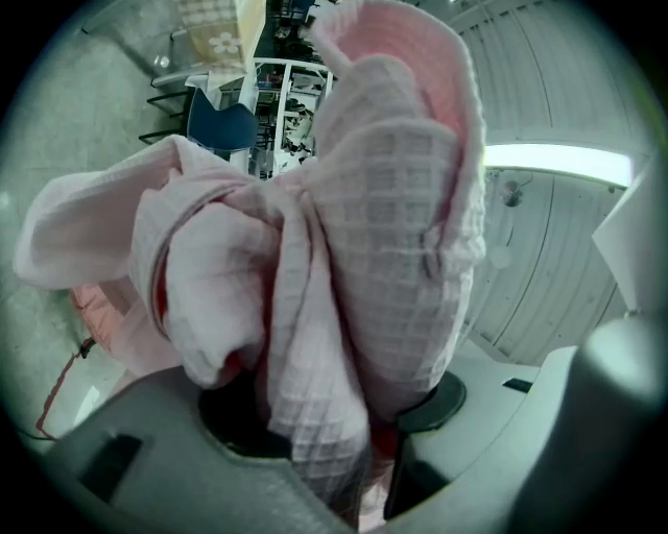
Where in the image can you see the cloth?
(335, 272)

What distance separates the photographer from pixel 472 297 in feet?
4.120
